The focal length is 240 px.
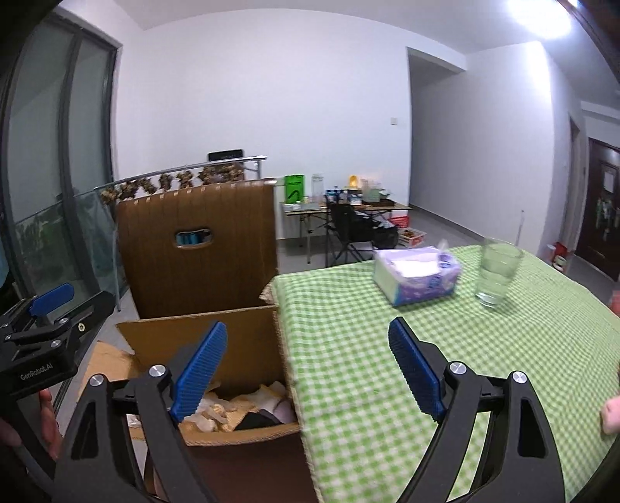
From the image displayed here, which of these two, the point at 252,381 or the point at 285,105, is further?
the point at 285,105

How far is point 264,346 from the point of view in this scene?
0.404m

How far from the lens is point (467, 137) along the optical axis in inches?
98.86

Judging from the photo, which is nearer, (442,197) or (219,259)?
(219,259)

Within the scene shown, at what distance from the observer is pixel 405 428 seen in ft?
0.585

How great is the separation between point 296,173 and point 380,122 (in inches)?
44.35

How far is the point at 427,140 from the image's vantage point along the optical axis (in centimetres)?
334.5

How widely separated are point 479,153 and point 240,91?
9.898ft

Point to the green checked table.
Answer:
(384, 349)

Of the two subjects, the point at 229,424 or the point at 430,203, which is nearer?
the point at 229,424

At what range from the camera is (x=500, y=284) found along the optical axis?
32.2cm

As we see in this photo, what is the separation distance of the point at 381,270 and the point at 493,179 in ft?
10.024

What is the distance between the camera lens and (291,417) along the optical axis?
398 millimetres

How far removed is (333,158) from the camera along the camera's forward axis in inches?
91.75

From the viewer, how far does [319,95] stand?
2028 mm

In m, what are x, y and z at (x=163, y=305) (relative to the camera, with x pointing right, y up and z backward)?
(-0.362, -0.121, -0.504)

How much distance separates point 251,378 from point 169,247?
34.9cm

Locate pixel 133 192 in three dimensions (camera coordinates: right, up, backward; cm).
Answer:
(-121.7, 43.8, -127.6)
